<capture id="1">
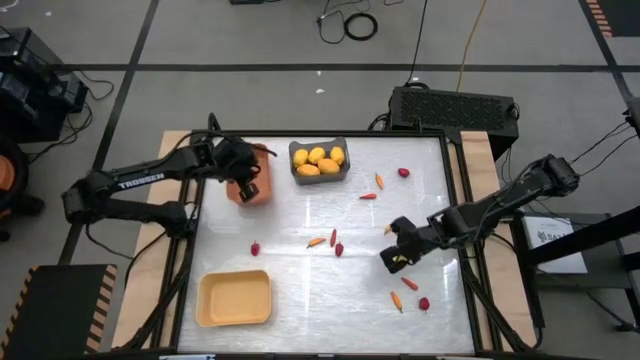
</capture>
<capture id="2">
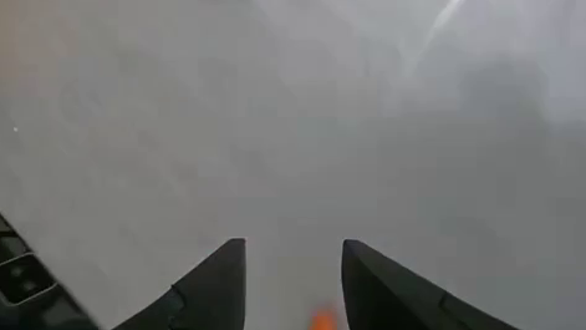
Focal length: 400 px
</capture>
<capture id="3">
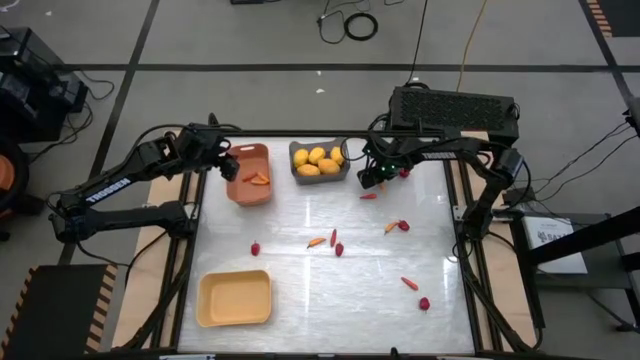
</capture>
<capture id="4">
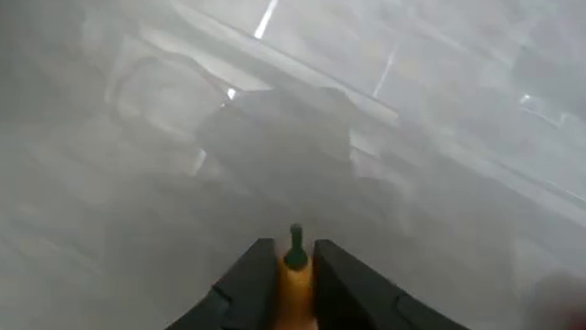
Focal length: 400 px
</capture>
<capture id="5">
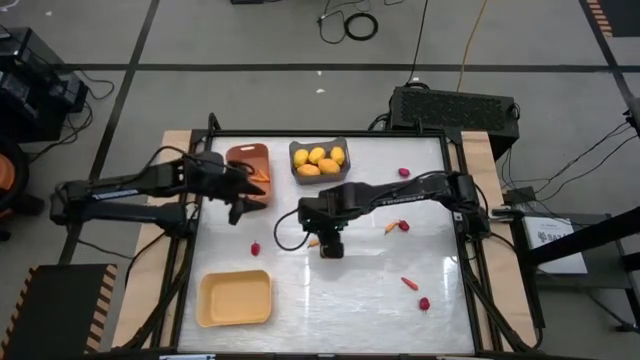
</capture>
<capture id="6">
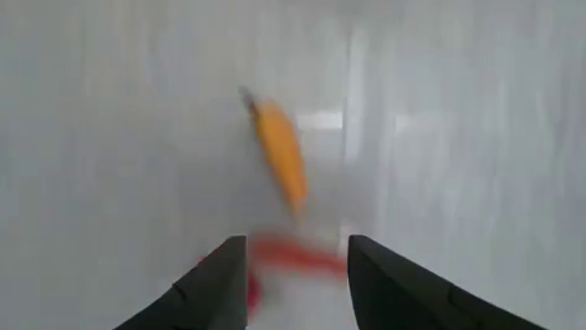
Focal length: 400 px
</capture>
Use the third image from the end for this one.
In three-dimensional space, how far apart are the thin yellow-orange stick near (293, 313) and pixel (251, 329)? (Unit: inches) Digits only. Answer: 1.6
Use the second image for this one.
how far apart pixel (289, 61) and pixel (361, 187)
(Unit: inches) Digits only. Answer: 2.9
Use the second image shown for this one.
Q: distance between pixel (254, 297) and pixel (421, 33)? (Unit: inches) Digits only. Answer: 6.7
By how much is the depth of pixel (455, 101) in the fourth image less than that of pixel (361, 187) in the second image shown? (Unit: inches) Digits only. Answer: 3.9
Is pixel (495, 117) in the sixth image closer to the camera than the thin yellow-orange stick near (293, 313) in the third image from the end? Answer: no
